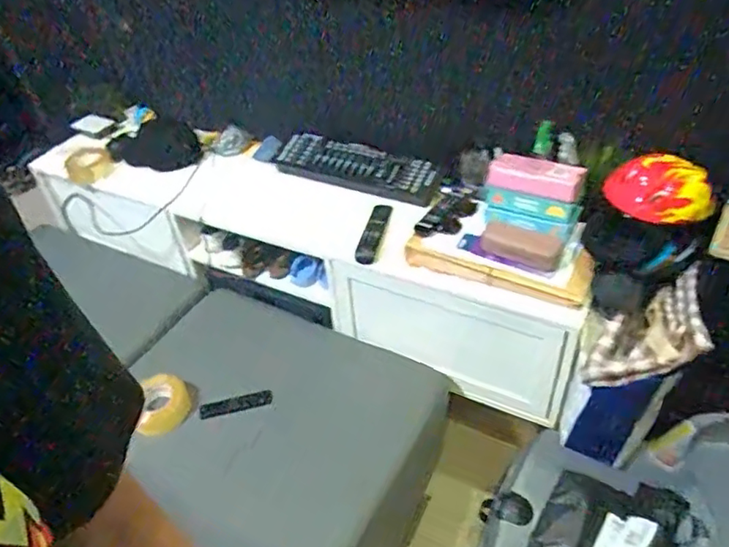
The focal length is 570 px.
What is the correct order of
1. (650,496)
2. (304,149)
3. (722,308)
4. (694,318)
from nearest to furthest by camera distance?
(694,318) < (722,308) < (650,496) < (304,149)

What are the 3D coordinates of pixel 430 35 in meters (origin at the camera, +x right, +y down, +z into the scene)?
(0.143, -0.521, 1.255)

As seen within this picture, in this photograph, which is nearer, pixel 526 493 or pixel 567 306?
pixel 567 306

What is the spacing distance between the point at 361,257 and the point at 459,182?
0.314 meters

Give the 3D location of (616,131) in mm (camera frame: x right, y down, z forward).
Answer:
(507, -285, 1155)

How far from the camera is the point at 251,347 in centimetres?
164.7

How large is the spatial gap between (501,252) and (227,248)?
73.0cm

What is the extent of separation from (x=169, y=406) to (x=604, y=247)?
1002 millimetres

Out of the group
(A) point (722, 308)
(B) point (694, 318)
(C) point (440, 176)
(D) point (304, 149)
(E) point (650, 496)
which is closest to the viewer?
(B) point (694, 318)

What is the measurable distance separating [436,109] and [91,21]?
103.8 cm

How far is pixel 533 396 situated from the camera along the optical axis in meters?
1.294

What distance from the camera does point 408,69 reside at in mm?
1401

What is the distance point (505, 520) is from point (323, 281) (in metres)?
0.692

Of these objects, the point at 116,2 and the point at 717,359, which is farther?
the point at 116,2

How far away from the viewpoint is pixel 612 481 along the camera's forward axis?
1266mm

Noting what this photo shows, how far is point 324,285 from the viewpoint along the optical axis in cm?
143.6

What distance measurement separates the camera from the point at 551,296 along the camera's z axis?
1155mm

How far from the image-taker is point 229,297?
1649mm

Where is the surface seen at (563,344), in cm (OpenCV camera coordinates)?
(39.6, 14.2, 114.0)

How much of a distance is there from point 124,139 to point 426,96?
930mm

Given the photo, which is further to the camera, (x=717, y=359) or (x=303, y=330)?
(x=303, y=330)

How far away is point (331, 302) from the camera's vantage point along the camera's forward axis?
1453mm

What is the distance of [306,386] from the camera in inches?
62.35
